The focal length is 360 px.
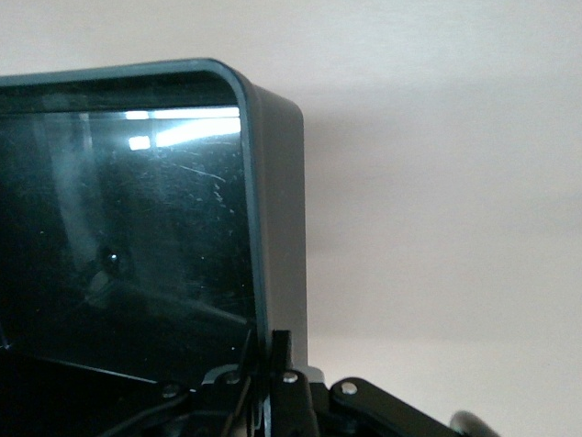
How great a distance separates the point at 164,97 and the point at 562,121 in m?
0.315

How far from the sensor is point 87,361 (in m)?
0.287

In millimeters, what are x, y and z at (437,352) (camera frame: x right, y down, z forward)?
(161, 147, 386)

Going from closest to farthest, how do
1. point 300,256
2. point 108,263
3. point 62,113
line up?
point 300,256
point 62,113
point 108,263

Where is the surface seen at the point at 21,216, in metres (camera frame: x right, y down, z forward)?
(-0.202, -0.002, 0.265)

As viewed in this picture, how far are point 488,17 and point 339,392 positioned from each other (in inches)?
11.96

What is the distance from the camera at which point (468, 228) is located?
0.335 metres

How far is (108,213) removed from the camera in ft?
0.826

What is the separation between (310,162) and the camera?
32.8 cm

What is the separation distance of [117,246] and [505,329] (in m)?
0.380

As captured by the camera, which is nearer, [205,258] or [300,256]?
[300,256]

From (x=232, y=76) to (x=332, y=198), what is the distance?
0.234m

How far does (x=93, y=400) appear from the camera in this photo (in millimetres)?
257

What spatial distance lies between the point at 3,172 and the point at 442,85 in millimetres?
345

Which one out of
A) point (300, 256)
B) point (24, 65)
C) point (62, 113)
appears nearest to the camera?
point (300, 256)

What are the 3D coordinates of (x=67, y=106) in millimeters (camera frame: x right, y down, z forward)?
(-135, -68, 214)

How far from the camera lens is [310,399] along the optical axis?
0.341ft

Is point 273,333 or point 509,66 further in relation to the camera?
point 509,66

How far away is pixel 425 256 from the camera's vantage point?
349 millimetres

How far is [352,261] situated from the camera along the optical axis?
35.9 cm

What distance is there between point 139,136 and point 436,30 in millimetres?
241

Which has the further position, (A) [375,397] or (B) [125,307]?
(B) [125,307]

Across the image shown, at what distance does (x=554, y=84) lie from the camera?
11.29 inches
